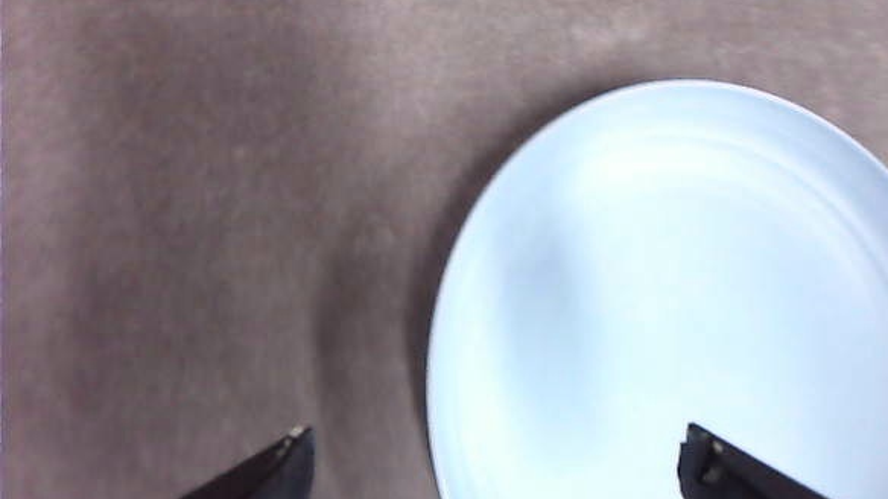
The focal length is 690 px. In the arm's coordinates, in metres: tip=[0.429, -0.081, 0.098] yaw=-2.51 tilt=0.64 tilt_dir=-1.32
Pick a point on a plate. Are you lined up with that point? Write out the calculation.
Plate: pixel (691, 254)
Spot straight below the gripper: (436, 458)
Offset right in the picture ≈ 0.091 m
Offset up in the picture ≈ 0.071 m
Picture right, in the arm's axes = (cos(yaw), sin(yaw)) = (cos(-2.51), sin(-2.51)) = (-0.807, -0.590)
Picture up, in the arm's axes = (-sin(yaw), cos(yaw)) = (0.590, -0.807)
Move = offset right × picture right + offset up × picture up = 0.091 × (-0.807, -0.590) + 0.071 × (0.590, -0.807) = (-0.032, -0.111) m
New position = tip + move = (0.429, -0.081) + (-0.032, -0.111) = (0.397, -0.192) m
Distance to move = √((-0.032)² + (-0.111)²) = 0.116 m
Lined up (within 0.02 m)? 0.116 ≥ 0.02, so no
